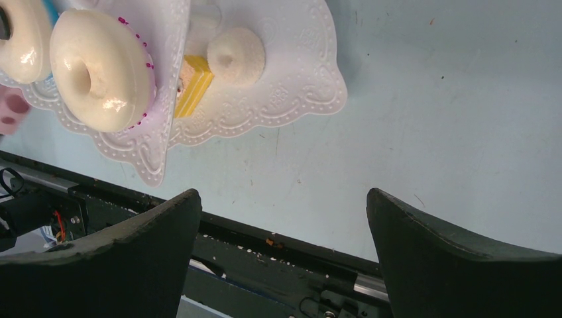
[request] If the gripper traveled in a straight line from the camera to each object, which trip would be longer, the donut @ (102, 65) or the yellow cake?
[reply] The yellow cake
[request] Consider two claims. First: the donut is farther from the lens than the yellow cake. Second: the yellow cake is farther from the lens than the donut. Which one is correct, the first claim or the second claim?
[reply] The second claim
